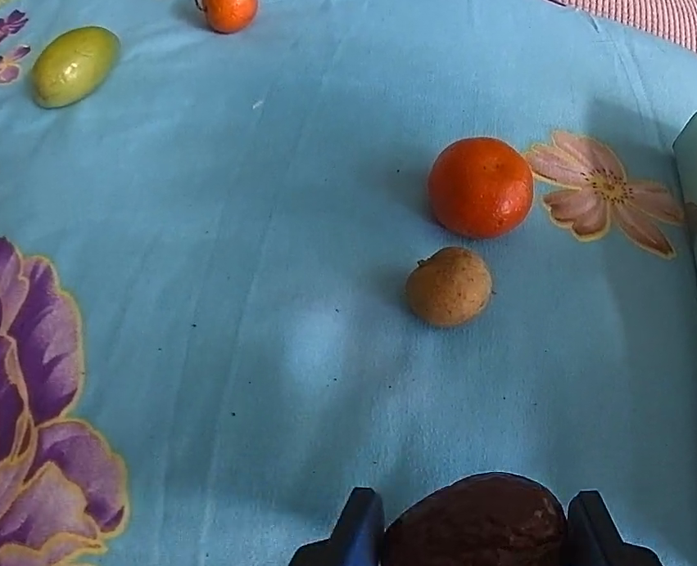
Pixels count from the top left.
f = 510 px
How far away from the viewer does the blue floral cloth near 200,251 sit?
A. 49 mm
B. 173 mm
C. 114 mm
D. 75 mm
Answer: B
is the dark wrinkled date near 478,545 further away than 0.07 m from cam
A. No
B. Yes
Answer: B
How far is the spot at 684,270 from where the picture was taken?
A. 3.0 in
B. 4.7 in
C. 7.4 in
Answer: C
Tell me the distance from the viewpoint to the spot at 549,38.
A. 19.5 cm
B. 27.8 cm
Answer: B
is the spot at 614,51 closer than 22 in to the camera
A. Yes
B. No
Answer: A
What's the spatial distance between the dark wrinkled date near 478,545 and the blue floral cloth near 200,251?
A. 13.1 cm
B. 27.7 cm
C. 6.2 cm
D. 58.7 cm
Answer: A
